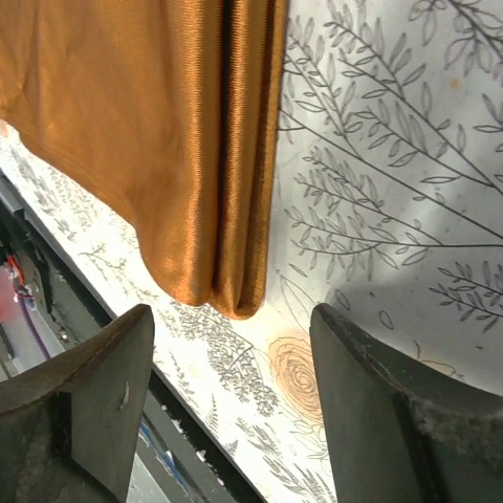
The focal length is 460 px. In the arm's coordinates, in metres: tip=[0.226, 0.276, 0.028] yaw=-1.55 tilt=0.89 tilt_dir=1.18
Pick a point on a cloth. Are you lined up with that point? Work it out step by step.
Cloth: pixel (135, 83)
Spot straight below the gripper: (284, 282)
Error right in the picture ≈ -0.072 m
Error up in the picture ≈ 0.060 m
Picture right, in the arm's axes = (cos(yaw), sin(yaw)) = (cos(-1.55), sin(-1.55)) = (0.021, -1.000)
Picture up, in the arm's axes = (-sin(yaw), cos(yaw)) = (1.000, 0.021)
Move = error right × picture right + error up × picture up = -0.072 × (0.021, -1.000) + 0.060 × (1.000, 0.021) = (0.058, 0.073) m
Goal = tip + move = (0.226, 0.276) + (0.058, 0.073) = (0.284, 0.349) m
Distance to move = √(0.058² + 0.073²) = 0.093 m
Lined up (within 0.02 m)? 0.093 ≥ 0.02, so no
